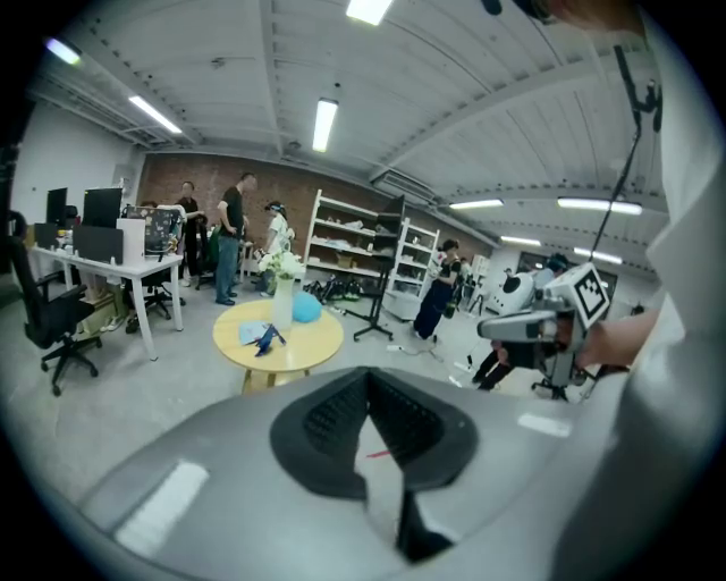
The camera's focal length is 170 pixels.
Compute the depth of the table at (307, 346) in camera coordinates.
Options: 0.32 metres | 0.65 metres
0.65 metres
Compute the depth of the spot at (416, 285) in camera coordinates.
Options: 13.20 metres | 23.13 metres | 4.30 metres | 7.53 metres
4.30 metres
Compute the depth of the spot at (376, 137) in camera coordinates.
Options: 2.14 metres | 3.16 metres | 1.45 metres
2.14 metres
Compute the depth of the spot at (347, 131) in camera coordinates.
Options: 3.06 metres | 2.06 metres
2.06 metres
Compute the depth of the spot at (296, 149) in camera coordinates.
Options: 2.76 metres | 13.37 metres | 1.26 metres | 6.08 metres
2.76 metres
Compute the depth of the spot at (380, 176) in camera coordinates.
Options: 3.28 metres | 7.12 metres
3.28 metres
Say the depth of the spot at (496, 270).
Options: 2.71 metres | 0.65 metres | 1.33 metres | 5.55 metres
5.55 metres
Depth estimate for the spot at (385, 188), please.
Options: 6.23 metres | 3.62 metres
3.62 metres
